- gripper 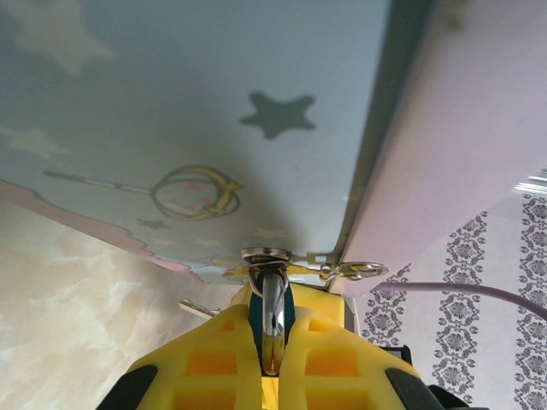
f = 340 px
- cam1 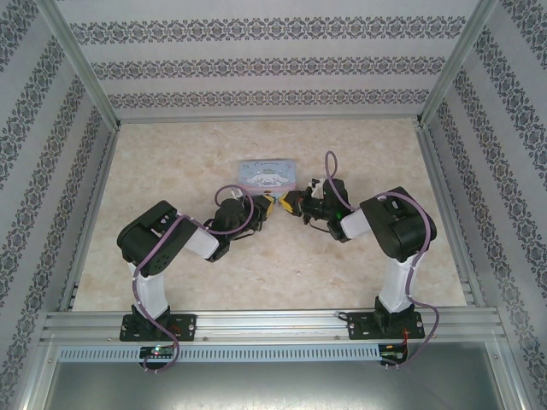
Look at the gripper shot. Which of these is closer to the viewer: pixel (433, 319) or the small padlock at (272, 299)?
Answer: The small padlock at (272, 299).
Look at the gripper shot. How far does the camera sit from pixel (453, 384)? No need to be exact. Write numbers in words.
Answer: Sixty centimetres.
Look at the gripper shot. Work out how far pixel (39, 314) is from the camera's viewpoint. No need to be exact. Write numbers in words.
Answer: Ten centimetres.
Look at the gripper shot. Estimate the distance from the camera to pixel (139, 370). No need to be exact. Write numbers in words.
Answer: Six centimetres.
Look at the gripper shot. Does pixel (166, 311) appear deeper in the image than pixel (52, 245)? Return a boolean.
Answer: True
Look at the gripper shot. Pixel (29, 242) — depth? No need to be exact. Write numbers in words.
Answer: Nine centimetres.
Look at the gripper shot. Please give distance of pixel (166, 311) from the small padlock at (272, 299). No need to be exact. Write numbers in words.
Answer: Thirteen centimetres.
